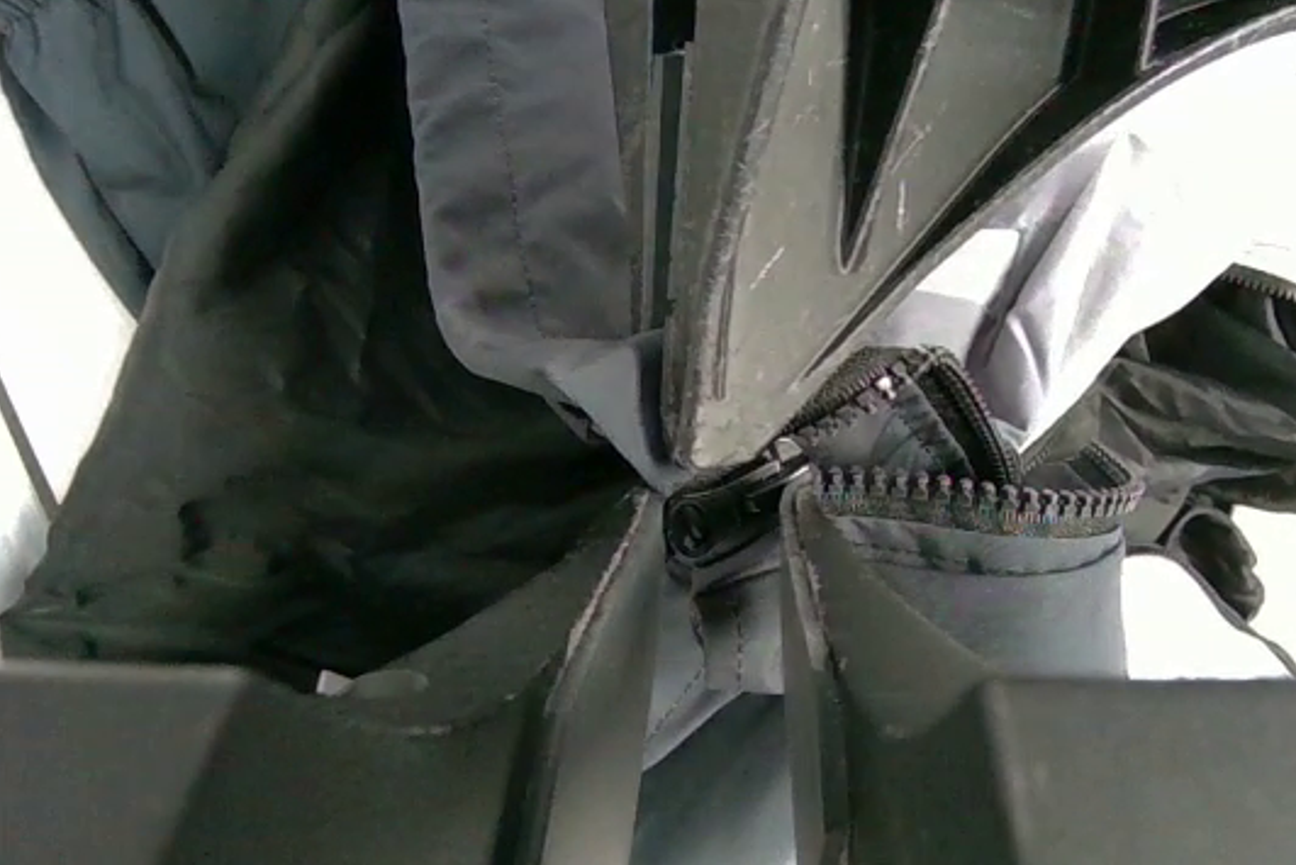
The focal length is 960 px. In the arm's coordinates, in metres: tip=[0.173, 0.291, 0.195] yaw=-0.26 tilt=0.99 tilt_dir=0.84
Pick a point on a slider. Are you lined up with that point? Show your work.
Slider: pixel (724, 517)
Going straight down, the gripper lands at: (720, 508)
Gap right in the picture ≈ 0.001 m
Gap up in the picture ≈ -0.002 m
Picture right, in the arm's axes = (cos(yaw), sin(yaw)) = (cos(-0.26), sin(-0.26)) = (0.966, -0.257)
Picture up, in the arm's axes = (-sin(yaw), cos(yaw)) = (0.257, 0.966)
Move = gap right × picture right + gap up × picture up = 0.001 × (0.966, -0.257) + (-0.002) × (0.257, 0.966) = (0.000, -0.002) m
New position = tip + move = (0.173, 0.291) + (0.000, -0.002) = (0.173, 0.289) m
Distance to move = √(0.000² + (-0.002)²) = 0.002 m
Lined up (within 0.02 m)? 0.002 < 0.02, so yes
